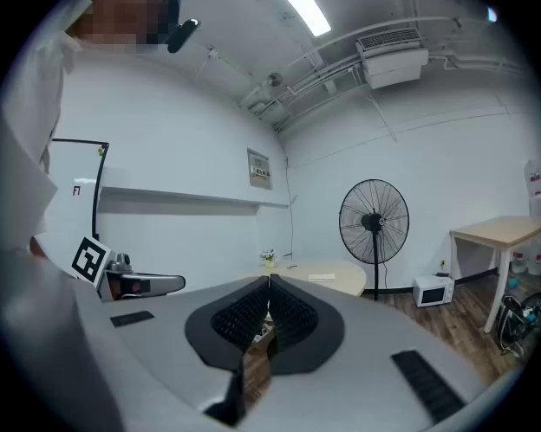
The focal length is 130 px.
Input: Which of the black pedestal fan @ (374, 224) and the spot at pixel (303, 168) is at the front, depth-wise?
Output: The black pedestal fan @ (374, 224).
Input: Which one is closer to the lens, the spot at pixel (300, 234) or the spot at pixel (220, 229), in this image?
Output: The spot at pixel (220, 229).
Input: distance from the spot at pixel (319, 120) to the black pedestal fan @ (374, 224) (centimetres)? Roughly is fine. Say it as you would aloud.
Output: Two hundred two centimetres.
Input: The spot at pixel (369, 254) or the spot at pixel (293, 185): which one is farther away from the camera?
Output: The spot at pixel (293, 185).
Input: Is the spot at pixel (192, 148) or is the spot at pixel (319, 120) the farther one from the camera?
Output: The spot at pixel (319, 120).
